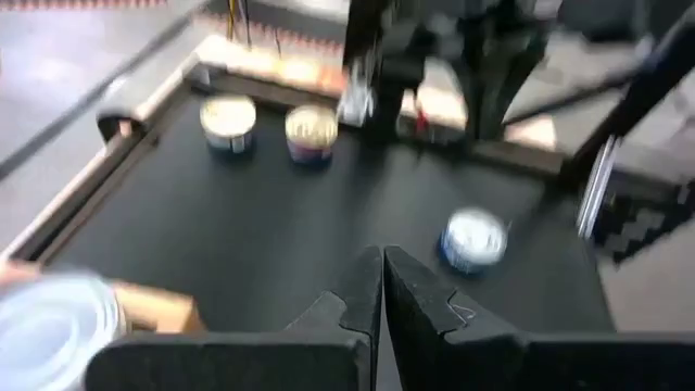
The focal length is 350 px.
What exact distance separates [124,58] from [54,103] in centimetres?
46.9

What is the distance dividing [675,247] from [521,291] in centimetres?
185.0

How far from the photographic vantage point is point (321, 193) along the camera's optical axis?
1.779ft

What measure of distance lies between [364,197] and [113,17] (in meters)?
2.52

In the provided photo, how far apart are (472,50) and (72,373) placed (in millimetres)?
330

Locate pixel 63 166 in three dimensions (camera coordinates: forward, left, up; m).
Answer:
(1.486, 1.227, 0.137)

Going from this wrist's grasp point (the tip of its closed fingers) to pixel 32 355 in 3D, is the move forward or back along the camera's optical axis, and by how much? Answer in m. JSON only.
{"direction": "forward", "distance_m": 0.077}

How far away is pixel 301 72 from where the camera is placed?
723 millimetres

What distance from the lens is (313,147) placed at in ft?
1.81

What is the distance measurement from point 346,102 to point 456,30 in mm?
395

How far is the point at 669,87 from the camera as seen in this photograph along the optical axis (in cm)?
47.4

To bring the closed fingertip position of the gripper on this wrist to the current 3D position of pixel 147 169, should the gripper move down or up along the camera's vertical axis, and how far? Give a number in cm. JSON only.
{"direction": "up", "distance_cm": 6.2}

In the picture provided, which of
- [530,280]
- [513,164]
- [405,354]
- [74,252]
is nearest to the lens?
[405,354]

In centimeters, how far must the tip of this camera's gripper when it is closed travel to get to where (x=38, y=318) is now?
21.3

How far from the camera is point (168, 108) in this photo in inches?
23.78

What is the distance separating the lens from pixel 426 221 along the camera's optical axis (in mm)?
540

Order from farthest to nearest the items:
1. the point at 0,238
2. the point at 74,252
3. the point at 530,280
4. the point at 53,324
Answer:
the point at 0,238
the point at 530,280
the point at 74,252
the point at 53,324

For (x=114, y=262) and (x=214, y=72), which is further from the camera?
(x=214, y=72)

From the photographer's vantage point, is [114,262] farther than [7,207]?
No

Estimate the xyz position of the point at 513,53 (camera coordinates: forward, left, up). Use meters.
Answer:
(0.255, -0.119, 0.106)

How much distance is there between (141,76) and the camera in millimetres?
1911

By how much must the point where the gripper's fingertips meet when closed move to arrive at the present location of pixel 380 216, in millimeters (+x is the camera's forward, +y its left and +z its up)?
(423, -35, -8)

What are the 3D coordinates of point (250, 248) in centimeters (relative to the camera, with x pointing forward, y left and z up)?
(46.9, 13.4, -6.6)

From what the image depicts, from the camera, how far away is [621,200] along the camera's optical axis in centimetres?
62.4

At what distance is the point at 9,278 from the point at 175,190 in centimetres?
27.7

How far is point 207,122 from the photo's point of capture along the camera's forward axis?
0.54 metres

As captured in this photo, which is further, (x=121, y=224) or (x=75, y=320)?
(x=121, y=224)
